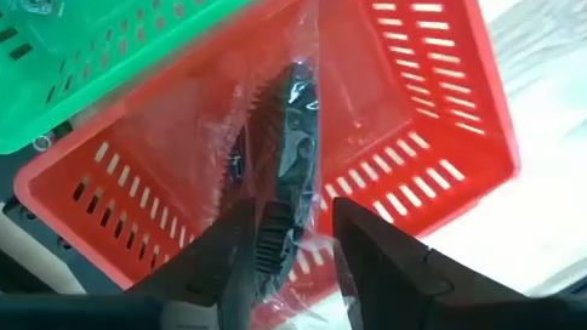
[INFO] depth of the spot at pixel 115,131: 0.170 metres
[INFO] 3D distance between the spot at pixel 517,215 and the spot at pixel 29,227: 0.275 metres
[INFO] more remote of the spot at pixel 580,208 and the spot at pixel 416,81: the spot at pixel 580,208
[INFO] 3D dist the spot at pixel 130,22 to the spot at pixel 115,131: 0.055 metres
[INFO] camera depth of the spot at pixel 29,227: 0.154 metres
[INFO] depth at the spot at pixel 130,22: 0.134 metres
